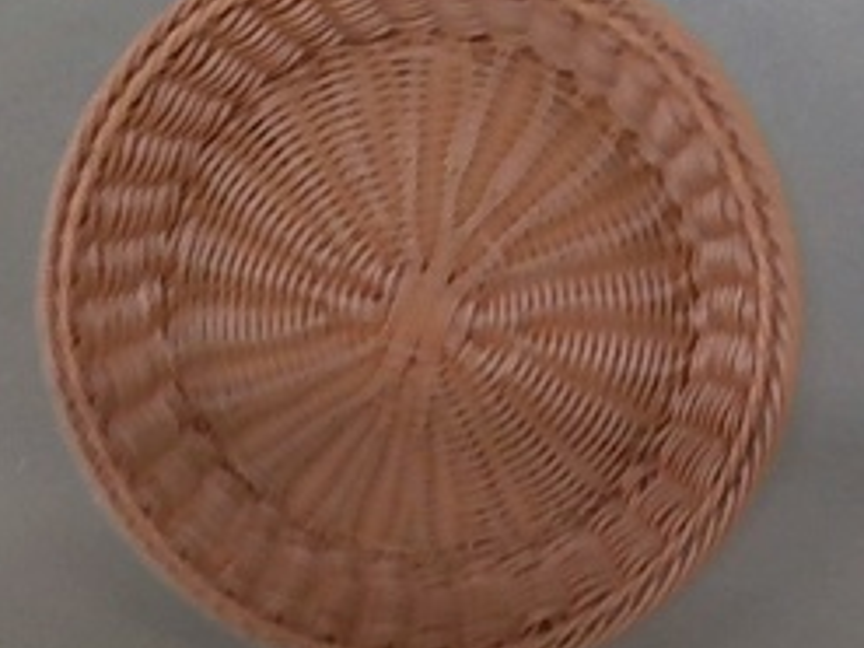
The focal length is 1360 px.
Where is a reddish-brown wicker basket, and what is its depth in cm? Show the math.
Position in the image: (418, 246)
Opposite edges: (43, 299), (795, 299)
Span in pixels = 795 - 43 = 752 px
Actual span ≈ 28.7 cm
Depth = focal length × actual span / span in pixels = 1360 × 28.7 / 752 = 51.9 cm
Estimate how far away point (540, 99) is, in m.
0.533
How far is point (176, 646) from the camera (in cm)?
62.2
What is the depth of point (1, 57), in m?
0.552
